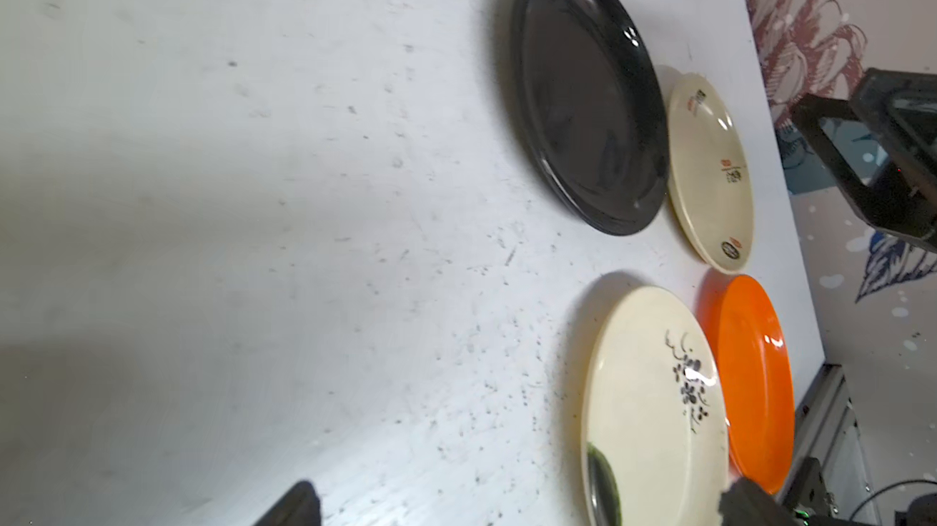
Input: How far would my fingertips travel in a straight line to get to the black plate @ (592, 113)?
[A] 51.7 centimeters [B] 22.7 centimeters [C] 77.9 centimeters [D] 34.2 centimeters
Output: B
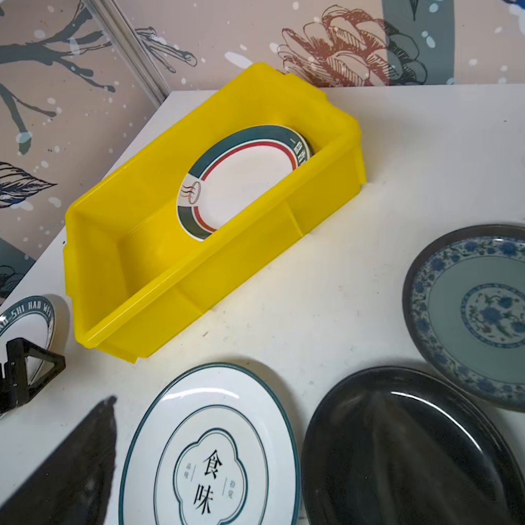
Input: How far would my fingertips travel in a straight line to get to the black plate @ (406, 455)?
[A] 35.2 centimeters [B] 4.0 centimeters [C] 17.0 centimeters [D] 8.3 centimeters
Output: B
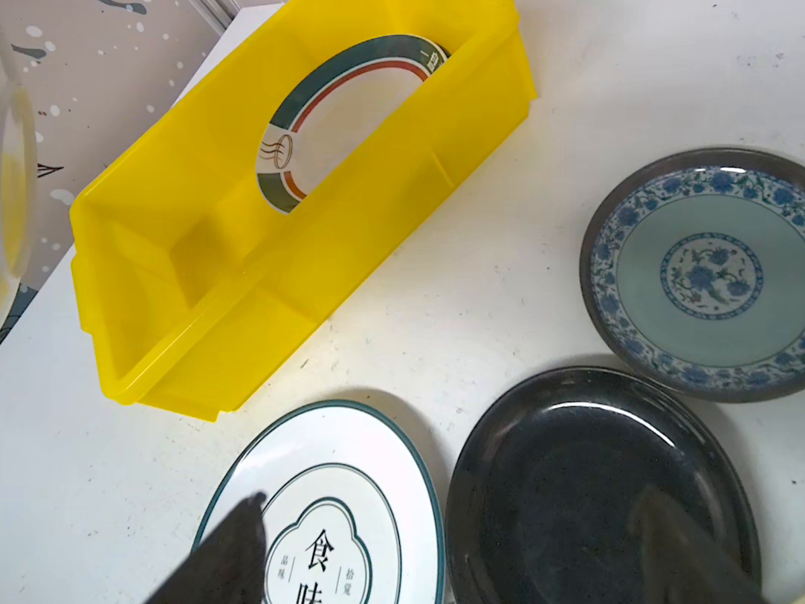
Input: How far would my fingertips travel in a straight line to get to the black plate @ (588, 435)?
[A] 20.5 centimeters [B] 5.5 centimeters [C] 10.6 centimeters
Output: A
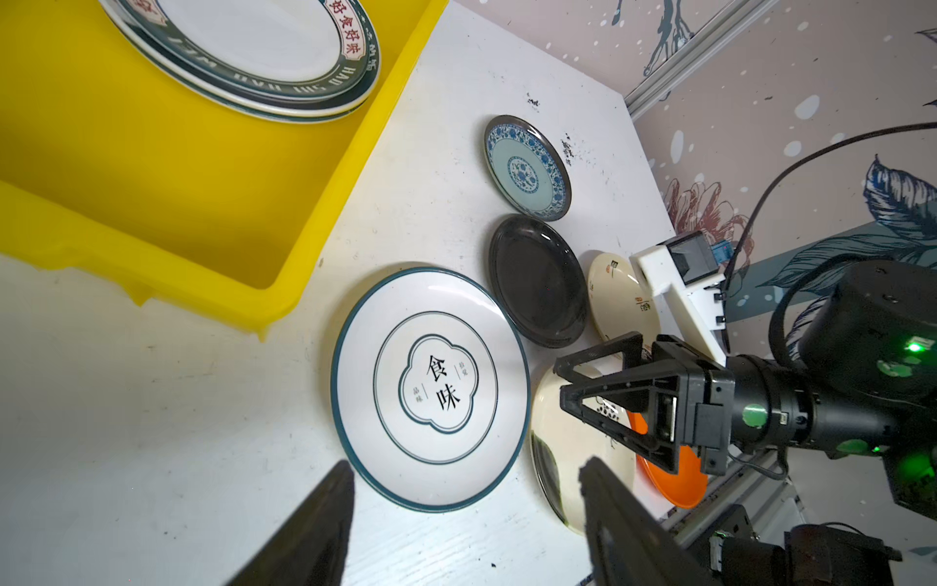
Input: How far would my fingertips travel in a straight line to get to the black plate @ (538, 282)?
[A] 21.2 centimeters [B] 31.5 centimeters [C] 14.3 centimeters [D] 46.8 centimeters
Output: B
